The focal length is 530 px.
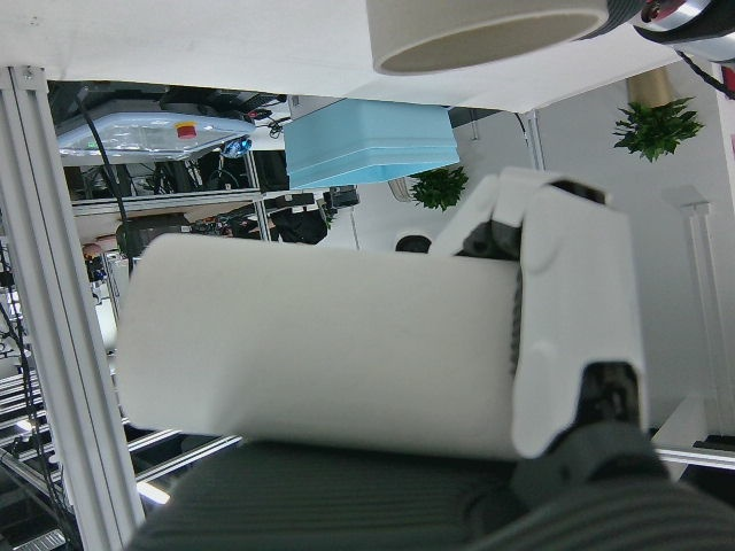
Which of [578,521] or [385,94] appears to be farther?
[385,94]

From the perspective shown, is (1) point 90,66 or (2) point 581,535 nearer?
(2) point 581,535

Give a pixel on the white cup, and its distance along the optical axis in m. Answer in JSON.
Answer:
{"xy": [322, 343], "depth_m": 0.103}

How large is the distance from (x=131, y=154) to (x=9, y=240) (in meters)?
0.492

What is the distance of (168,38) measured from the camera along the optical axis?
56.8 cm

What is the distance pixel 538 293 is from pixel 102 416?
1.981ft

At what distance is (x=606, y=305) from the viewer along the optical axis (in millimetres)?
91

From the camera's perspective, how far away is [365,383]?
10.1 cm

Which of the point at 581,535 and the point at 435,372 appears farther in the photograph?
the point at 435,372

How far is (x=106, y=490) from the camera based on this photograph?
57.9 cm

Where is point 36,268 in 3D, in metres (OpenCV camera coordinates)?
(-0.343, -0.012, 0.547)

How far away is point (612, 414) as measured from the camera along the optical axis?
85 mm

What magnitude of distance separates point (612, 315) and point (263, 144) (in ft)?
4.903

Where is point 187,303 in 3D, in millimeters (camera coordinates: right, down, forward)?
(-38, 5, 111)

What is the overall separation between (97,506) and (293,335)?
23.37 inches

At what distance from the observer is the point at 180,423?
0.112m

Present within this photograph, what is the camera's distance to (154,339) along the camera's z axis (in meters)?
0.111

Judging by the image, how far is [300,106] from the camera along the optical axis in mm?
1058
